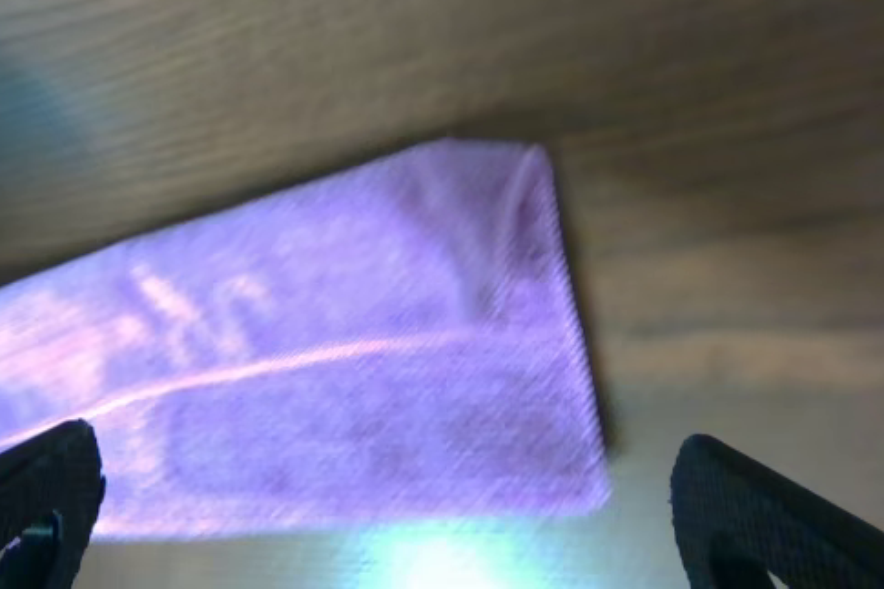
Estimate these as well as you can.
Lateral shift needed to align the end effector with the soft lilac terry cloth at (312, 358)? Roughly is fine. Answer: 3 cm left
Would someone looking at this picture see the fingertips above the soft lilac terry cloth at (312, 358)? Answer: no
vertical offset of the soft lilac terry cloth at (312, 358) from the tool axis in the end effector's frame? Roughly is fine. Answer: 5 cm down
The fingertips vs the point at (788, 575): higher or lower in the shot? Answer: higher
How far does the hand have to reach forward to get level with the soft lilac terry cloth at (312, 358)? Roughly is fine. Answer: about 11 cm
